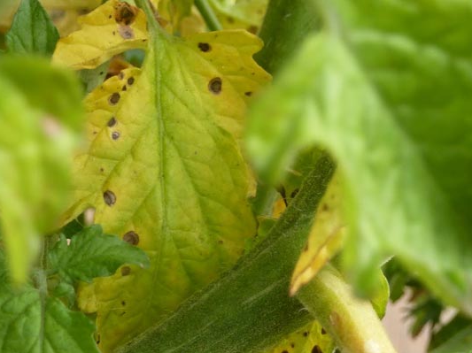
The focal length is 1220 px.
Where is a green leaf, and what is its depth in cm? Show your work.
Location: (92, 256)
Endpoints: (48, 260), (143, 250)
Apparent span = sqrt((143 - 48)**2 + (260 - 250)**2) = 96 px
Physical span ~ 2.4 cm
Distance = focal length * physical span / apparent span = 1220 * 2.4 / 96 = 30.5 cm
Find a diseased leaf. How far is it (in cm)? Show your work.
Location: (169, 172)
Endpoints: (132, 336), (201, 34)
Apparent span = sqrt((201 - 132)**2 + (336 - 34)**2) = 310 px
Physical span ~ 8.4 cm
Distance = focal length * physical span / apparent span = 1220 * 8.4 / 310 = 33.1 cm
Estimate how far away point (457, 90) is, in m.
0.232
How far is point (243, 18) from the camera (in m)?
0.427
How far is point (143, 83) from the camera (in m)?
0.327
